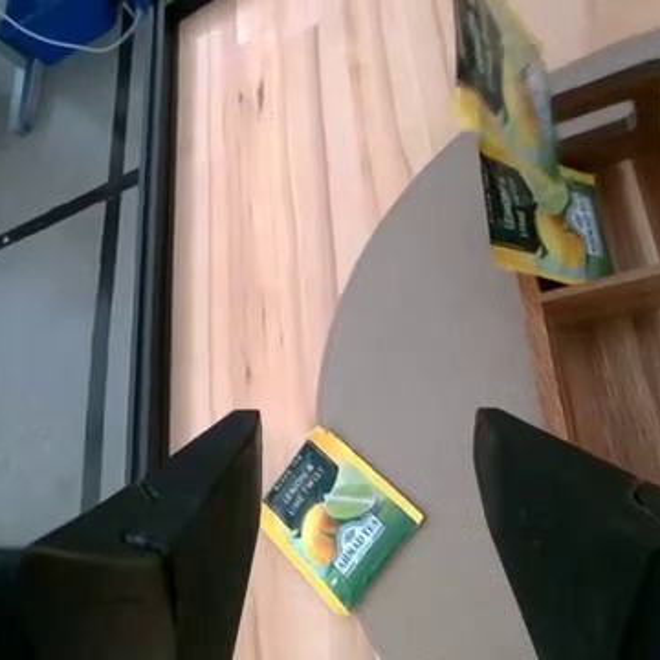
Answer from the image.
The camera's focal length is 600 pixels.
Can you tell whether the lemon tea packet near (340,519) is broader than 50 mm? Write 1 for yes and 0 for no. 1
